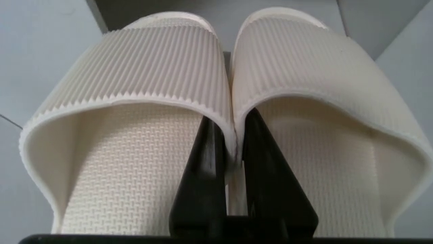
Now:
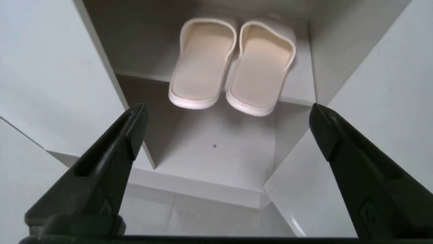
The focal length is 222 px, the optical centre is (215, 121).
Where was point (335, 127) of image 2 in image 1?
on the gripper
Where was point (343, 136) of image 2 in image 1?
on the gripper
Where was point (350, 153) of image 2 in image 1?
on the gripper
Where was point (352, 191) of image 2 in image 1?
on the gripper
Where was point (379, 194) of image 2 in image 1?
on the gripper
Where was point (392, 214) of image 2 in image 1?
on the gripper
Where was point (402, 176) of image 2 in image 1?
on the gripper
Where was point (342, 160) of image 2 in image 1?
on the gripper
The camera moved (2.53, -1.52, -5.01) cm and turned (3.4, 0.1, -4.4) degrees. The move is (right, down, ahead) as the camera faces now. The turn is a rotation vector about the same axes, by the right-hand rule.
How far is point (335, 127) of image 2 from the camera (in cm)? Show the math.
Same point in image 1: it moves with the camera, so can't triangulate
Depth by eye: about 10.2 cm
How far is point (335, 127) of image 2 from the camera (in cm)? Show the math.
Same point in image 1: it moves with the camera, so can't triangulate
Depth by eye: about 10.3 cm
